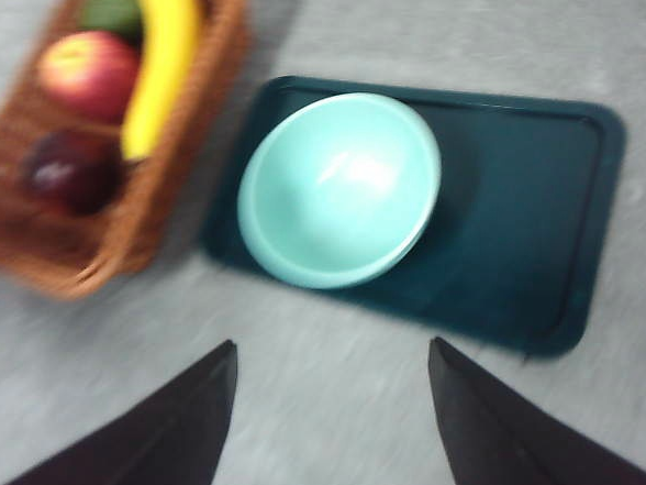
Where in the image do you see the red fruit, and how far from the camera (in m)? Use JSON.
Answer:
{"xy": [89, 74], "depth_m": 0.389}

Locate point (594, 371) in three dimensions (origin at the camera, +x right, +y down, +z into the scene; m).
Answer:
(0.148, 0.070, 0.269)

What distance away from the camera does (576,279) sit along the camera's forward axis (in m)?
0.282

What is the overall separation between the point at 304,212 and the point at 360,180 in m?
0.045

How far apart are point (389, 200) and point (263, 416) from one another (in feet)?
0.538

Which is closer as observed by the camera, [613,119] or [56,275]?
[613,119]

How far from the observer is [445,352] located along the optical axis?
11.1 centimetres

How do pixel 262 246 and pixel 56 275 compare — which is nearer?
pixel 262 246

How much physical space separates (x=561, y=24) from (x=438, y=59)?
3.34 inches

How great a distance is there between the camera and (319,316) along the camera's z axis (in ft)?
1.093

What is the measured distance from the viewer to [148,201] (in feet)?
1.125

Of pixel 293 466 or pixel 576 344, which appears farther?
pixel 293 466

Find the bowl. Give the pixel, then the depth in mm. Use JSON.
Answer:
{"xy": [340, 187], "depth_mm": 351}

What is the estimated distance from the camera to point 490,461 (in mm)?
85

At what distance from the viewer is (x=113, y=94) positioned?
1.315 feet

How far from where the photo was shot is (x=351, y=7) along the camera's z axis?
0.409 meters

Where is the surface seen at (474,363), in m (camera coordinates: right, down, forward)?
(0.032, 0.026, 0.106)

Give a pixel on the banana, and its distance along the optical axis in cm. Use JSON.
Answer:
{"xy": [159, 61], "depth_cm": 38.1}

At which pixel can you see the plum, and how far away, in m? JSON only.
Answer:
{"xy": [70, 172], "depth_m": 0.376}

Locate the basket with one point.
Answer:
(91, 250)

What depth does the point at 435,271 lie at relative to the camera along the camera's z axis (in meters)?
0.313

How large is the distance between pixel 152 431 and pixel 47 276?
0.994 feet
